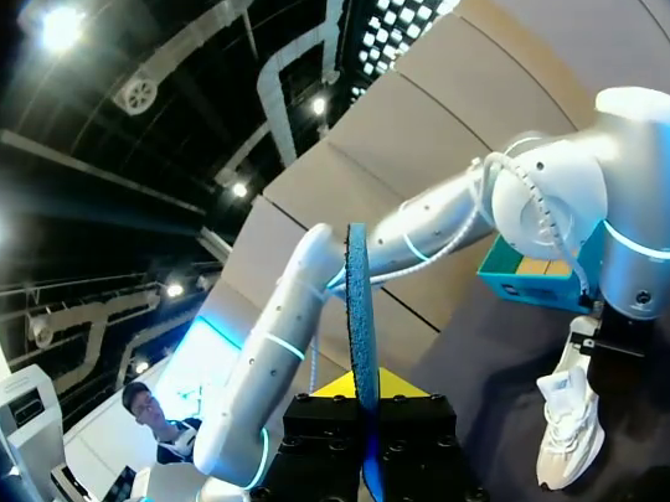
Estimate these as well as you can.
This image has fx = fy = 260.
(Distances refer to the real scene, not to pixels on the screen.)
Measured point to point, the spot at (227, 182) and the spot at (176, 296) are 3.3 m apart.
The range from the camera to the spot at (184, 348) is 1.7 m.
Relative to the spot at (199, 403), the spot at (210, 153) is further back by 3.5 m.
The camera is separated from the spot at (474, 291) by 0.9 m.
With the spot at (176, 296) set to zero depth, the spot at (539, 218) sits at -6.0 m.
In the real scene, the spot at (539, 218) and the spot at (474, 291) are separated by 0.9 m, point to point.
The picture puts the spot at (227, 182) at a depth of 6.1 m.
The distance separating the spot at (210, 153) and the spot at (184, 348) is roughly 4.8 m.
